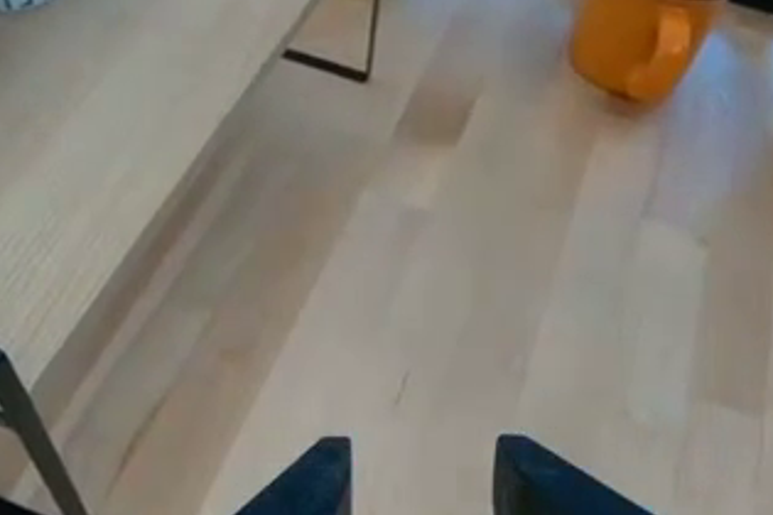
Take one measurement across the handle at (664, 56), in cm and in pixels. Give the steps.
True span ≈ 7.0 cm
Endpoints: (646, 99), (684, 11)
Span in the image = √((684 − 646)² + (99 − 11)²) = 96 px
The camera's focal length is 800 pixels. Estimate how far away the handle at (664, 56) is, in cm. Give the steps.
Depth = focal length × true span / span in the image = 800 × 7.0 / 96 = 58.3 cm
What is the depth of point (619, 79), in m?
0.615
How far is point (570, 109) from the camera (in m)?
0.617
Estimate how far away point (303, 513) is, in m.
0.079
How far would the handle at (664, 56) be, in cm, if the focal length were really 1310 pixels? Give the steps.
Depth = focal length × true span / span in the image = 1310 × 7.0 / 96 = 95.5 cm
